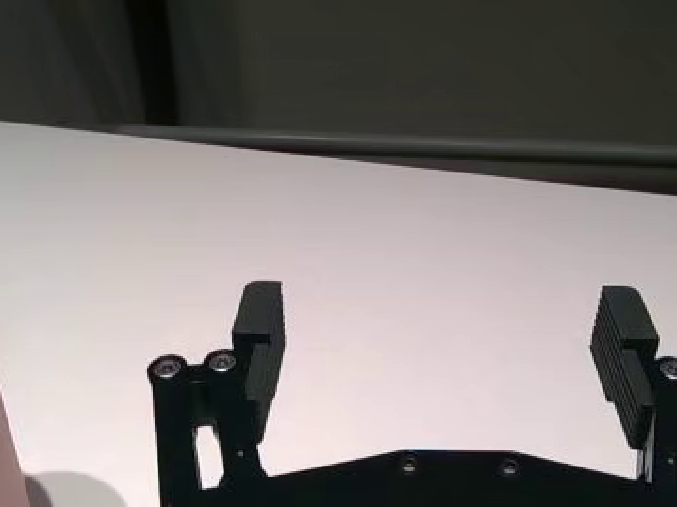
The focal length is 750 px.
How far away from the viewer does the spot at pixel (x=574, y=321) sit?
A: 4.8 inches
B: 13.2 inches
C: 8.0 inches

B

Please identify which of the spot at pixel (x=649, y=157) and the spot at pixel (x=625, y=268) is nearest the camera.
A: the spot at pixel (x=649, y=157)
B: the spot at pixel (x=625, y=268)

B

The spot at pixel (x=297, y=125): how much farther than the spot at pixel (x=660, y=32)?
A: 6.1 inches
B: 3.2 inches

A

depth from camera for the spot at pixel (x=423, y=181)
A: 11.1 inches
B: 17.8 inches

B

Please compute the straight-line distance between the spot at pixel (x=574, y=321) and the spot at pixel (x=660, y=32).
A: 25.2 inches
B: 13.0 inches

A

